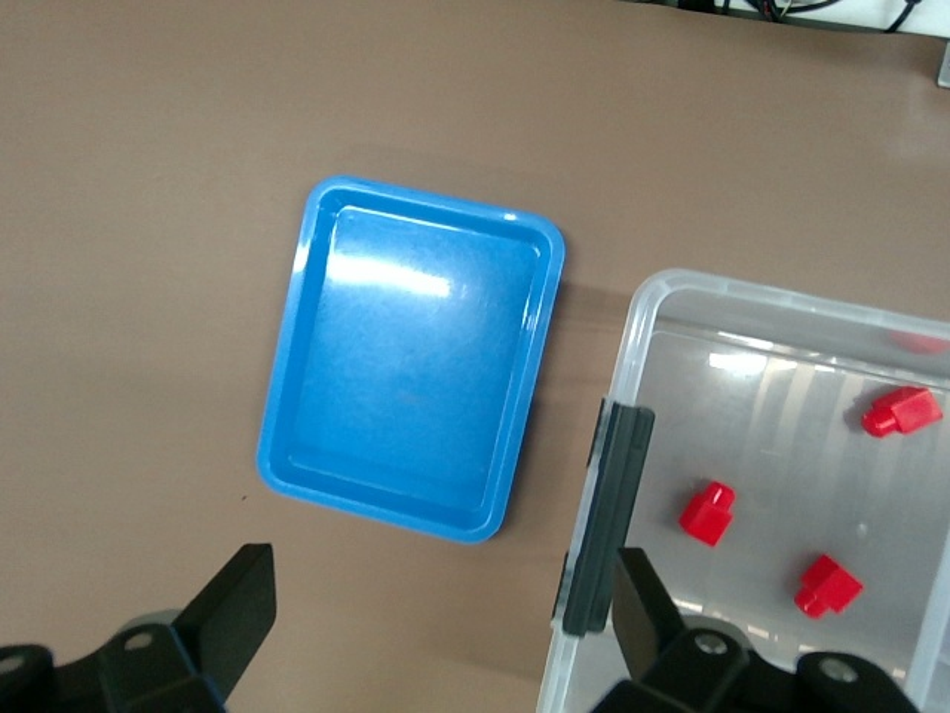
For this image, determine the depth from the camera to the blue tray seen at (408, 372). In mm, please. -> 602 millimeters
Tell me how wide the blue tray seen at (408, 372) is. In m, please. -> 0.266 meters
